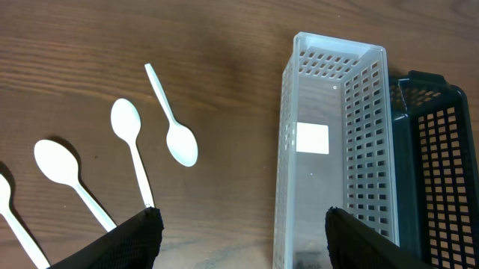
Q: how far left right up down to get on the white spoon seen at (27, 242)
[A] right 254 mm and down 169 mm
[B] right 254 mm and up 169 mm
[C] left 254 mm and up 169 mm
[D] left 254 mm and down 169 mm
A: [D]
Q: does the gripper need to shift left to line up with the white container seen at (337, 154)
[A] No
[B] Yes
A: [A]
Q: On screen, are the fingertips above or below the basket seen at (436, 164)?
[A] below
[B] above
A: [A]
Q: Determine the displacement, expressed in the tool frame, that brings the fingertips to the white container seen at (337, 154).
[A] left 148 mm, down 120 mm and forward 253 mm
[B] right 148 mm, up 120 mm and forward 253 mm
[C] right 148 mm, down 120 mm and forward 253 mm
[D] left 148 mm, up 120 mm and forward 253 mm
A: [C]
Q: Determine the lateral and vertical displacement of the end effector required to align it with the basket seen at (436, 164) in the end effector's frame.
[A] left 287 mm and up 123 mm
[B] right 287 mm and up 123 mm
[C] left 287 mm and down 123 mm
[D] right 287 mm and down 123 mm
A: [D]
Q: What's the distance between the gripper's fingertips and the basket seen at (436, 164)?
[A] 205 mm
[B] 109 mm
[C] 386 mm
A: [C]
